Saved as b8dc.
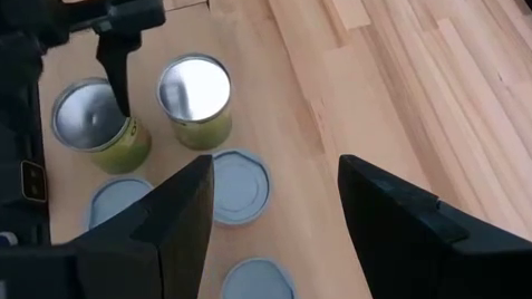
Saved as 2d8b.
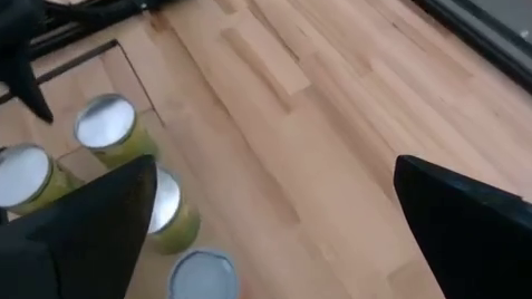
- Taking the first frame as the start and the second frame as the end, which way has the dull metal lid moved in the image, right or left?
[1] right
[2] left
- 2
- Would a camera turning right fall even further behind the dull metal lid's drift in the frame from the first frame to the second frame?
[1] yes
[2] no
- 1
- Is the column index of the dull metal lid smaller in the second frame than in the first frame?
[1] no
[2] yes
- 2
